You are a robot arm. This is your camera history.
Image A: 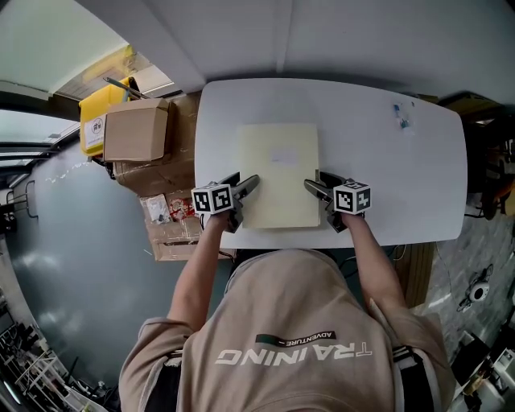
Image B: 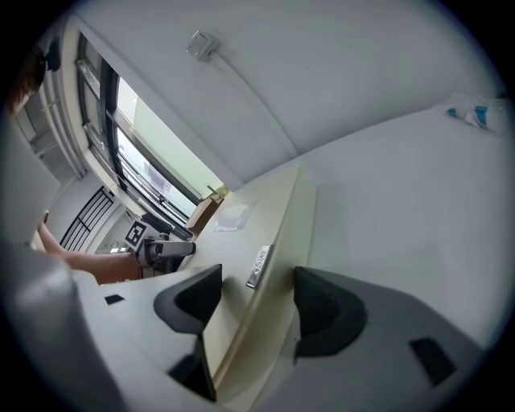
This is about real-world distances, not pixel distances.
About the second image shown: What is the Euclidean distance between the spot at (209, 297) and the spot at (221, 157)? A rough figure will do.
540 millimetres
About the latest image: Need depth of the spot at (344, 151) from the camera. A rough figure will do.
227 millimetres
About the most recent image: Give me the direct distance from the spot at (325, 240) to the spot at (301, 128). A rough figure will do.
356 millimetres
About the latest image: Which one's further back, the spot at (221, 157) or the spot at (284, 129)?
The spot at (221, 157)
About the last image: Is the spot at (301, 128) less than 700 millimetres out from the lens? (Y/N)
Y
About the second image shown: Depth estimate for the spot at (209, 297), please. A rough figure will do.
74 millimetres
